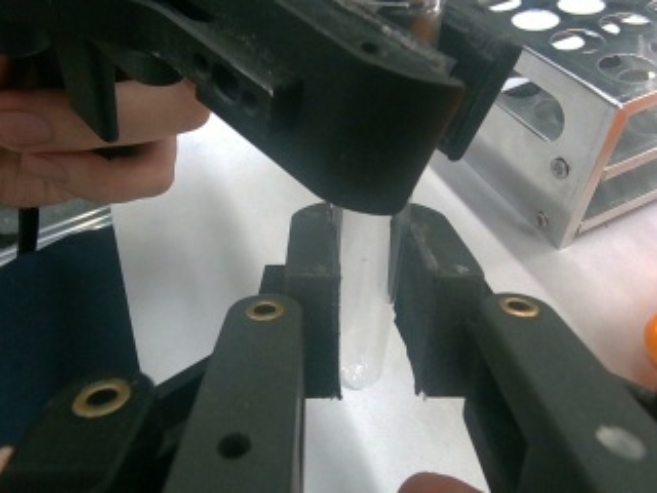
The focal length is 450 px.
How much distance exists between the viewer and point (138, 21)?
6.7 centimetres

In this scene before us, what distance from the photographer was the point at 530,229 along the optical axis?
0.21m

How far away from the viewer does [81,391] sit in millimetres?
59

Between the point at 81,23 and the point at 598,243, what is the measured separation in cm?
20.6

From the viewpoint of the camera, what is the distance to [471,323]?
76 mm

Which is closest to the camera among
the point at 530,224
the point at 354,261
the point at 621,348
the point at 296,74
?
the point at 296,74

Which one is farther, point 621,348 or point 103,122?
point 621,348

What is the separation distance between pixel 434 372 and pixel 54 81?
0.13m

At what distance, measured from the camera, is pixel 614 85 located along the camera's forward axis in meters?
0.15

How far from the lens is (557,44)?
17.0cm

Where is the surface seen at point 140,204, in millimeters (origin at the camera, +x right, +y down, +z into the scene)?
(-105, -24, 250)

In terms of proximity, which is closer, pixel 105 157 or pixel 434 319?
pixel 434 319

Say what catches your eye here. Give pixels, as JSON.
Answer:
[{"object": "glass tube", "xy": [364, 298]}]

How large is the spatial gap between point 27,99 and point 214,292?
10.7 cm

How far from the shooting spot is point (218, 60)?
64 millimetres

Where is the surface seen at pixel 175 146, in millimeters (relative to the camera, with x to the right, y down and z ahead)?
(-53, -35, 156)

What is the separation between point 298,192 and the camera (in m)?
0.24

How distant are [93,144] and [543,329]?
0.417 ft
